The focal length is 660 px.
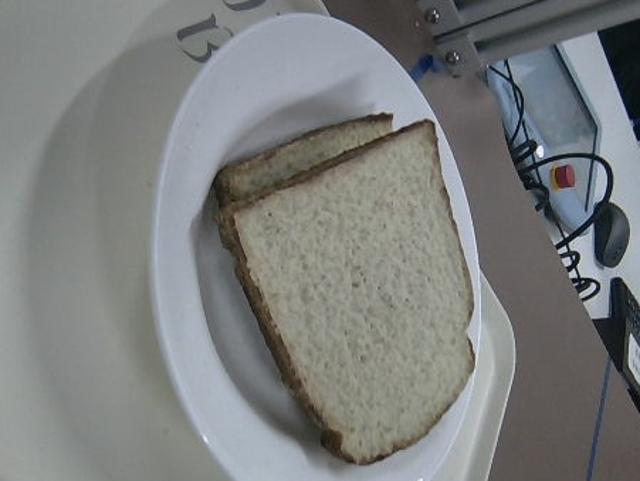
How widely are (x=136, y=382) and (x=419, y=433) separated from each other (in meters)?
0.14

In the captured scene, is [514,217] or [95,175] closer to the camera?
[95,175]

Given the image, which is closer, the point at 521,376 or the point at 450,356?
the point at 450,356

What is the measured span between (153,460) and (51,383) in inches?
1.97

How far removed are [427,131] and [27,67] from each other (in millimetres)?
167

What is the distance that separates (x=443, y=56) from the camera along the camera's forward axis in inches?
17.64

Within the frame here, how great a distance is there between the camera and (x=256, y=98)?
27.3 centimetres

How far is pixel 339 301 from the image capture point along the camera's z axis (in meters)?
0.27

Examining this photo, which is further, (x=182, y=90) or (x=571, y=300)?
(x=571, y=300)

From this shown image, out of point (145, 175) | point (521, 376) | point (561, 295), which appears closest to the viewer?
point (145, 175)

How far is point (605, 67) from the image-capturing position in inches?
44.94

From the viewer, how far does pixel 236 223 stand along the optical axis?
0.24m

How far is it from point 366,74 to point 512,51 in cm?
15.7

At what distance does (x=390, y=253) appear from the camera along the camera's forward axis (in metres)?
0.29

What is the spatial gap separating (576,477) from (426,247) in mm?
363

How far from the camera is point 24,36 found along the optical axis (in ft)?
0.73

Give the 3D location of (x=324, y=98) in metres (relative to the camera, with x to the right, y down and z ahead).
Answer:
(0.002, -0.064, 0.304)

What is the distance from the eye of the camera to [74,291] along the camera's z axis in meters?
0.23

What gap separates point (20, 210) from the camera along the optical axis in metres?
0.21

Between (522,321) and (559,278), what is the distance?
0.09 m

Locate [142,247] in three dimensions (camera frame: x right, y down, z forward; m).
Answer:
(-0.067, 0.003, 0.248)

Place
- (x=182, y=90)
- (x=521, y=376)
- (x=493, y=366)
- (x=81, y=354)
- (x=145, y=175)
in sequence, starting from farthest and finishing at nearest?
(x=521, y=376) > (x=493, y=366) > (x=182, y=90) > (x=145, y=175) > (x=81, y=354)

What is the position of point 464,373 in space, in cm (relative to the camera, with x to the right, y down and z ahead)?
(7.3, 6.7, 32.8)
